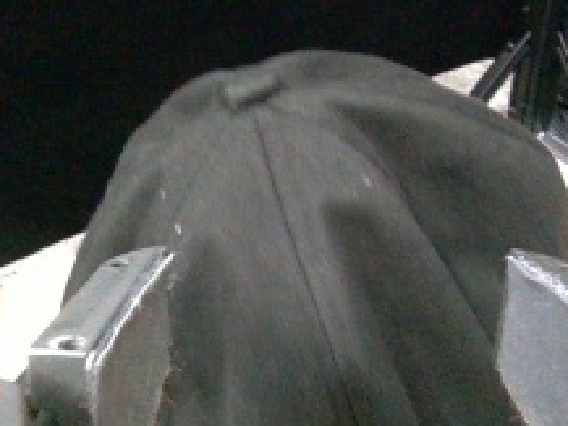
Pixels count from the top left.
How far into the scene is the cap located at column 315, row 309, counting from the camera in cm? Round it. Number only. -> 17
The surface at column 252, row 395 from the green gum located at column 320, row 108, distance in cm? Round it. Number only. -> Green gum not visible.
how much farther is the surface at column 307, row 11 compared to the surface at column 124, row 270
Measure in cm. Round it. Number only. -> 114
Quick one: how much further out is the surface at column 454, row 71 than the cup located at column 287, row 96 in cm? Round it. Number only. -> Not in this picture.
In this picture, how far from the camera is the surface at column 43, row 210 in cm? Round it. Number only. -> 117
